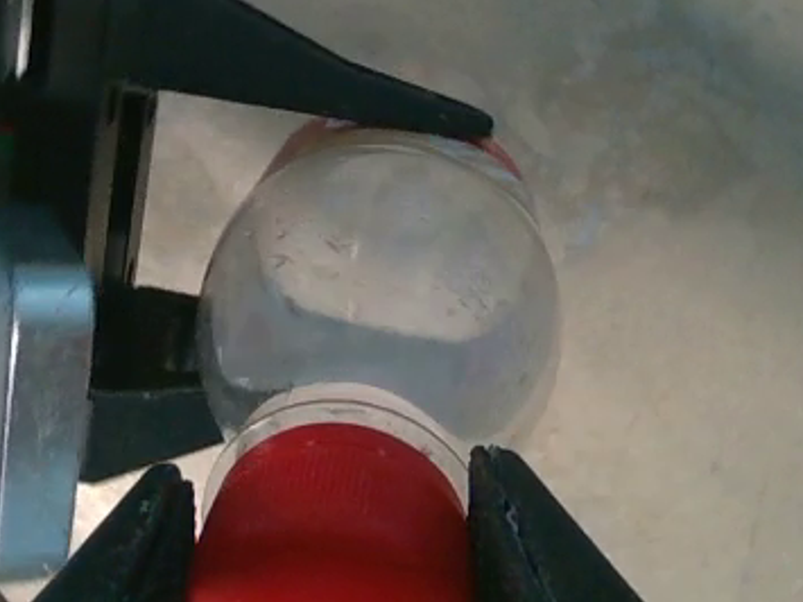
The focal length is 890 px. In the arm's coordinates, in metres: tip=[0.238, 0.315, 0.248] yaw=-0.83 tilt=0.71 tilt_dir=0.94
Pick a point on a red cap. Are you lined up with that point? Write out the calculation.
Red cap: at (329, 575)
Spot straight below the gripper: (335, 505)
Offset right in the picture ~ 0.001 m
Offset up in the picture ~ -0.005 m
Picture right, in the arm's axes = (cos(yaw), sin(yaw)) = (cos(-0.83), sin(-0.83)) = (0.675, -0.738)
Picture up, in the arm's axes = (-sin(yaw), cos(yaw)) = (0.738, 0.675)
Move = offset right * picture right + offset up * picture up = 0.001 * (0.675, -0.738) + (-0.005) * (0.738, 0.675) = (-0.003, -0.004) m
Target = tip + move = (0.238, 0.315) + (-0.003, -0.004) = (0.235, 0.311) m
Distance to move = sqrt((-0.003)**2 + (-0.004)**2) = 0.005 m
Lined up (within 0.02 m)? 0.005 < 0.02, so yes
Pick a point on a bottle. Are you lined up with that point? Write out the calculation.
Bottle: at (378, 320)
Spot straight below the gripper: (335, 505)
Offset right in the picture ~ 0.000 m
Offset up in the picture ~ 0.023 m
Picture right, in the arm's axes = (cos(yaw), sin(yaw)) = (cos(-0.83), sin(-0.83)) = (0.675, -0.738)
Picture up, in the arm's axes = (-sin(yaw), cos(yaw)) = (0.738, 0.675)
Move = offset right * picture right + offset up * picture up = 0.000 * (0.675, -0.738) + 0.023 * (0.738, 0.675) = (0.017, 0.016) m
Target = tip + move = (0.238, 0.315) + (0.017, 0.016) = (0.255, 0.331) m
Distance to move = sqrt(0.017**2 + 0.016**2) = 0.023 m
Lined up (within 0.02 m)? 0.023 >= 0.02, so no
